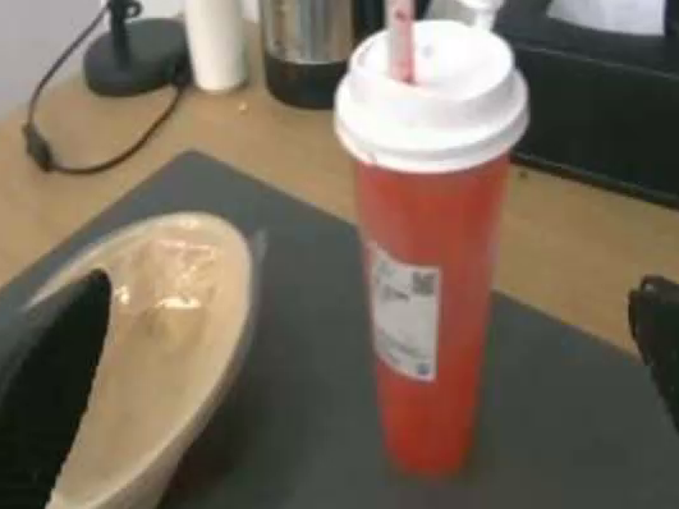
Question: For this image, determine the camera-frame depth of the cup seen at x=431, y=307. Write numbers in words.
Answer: Thirty-one centimetres

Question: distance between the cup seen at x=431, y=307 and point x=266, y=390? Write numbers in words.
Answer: Seventeen centimetres

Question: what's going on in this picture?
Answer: a tall red cup with a white lid and a straw stands on a dark grey mat next to a cream-coloured bowl, with a few other items on the desk behind.

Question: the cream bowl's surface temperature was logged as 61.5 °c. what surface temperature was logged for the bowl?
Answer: it was logged as 61.5 °c.

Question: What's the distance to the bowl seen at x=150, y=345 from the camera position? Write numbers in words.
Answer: Forty-three centimetres

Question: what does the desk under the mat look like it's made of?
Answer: it looks like wood or a wood-look laminate.

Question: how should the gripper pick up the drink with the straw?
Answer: hold it gently around the middle and keep it upright so it doesn't get squashed or spill.

